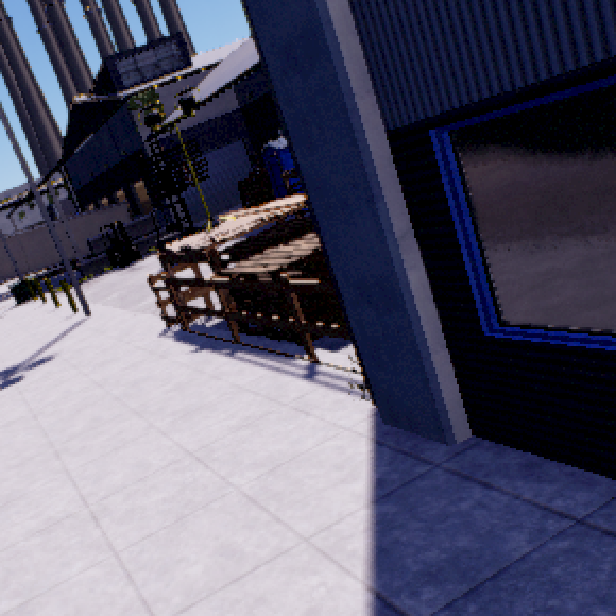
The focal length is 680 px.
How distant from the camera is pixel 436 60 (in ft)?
15.2

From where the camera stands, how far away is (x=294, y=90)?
565 centimetres

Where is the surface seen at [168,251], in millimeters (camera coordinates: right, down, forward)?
(-2794, -1064, 13202)

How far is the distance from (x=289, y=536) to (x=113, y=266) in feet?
105

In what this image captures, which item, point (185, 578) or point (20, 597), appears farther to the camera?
point (20, 597)

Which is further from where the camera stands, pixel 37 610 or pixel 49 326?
pixel 49 326

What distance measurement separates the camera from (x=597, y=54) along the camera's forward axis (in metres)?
3.76

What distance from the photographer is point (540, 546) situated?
4277 millimetres

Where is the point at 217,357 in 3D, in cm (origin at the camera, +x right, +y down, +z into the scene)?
(-150, 83, 1075)

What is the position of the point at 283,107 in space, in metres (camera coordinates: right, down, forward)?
(-0.26, -1.63, 5.87)

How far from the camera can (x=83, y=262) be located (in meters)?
35.2

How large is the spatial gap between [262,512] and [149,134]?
1368 inches

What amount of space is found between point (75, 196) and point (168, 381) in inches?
2060

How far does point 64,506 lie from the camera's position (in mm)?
6916

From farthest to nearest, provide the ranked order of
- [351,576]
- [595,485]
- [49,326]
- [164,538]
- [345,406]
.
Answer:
[49,326], [345,406], [164,538], [595,485], [351,576]

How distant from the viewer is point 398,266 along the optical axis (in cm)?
545

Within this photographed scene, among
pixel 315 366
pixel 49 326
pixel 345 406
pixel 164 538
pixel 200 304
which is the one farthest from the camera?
pixel 49 326

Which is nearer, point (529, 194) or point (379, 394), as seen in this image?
point (529, 194)

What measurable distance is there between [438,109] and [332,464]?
9.93ft

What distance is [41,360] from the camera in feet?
52.3

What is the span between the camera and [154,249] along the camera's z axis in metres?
36.7

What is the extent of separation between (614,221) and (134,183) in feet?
137

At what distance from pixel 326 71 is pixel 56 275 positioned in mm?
56849
